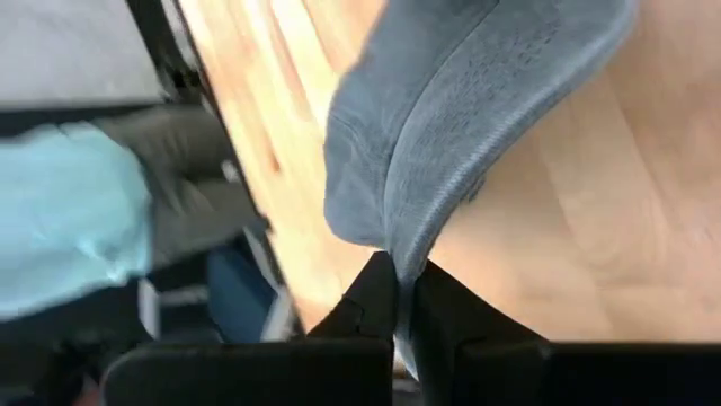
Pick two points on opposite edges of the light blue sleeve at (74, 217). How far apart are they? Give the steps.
Real span ≈ 42.9 cm
Edges: (73, 124), (76, 298)
Span in the image = √((76 − 73)² + (298 − 124)²) = 174 px
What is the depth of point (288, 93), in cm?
38.1
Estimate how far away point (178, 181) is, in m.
1.02
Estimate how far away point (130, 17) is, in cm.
233.3
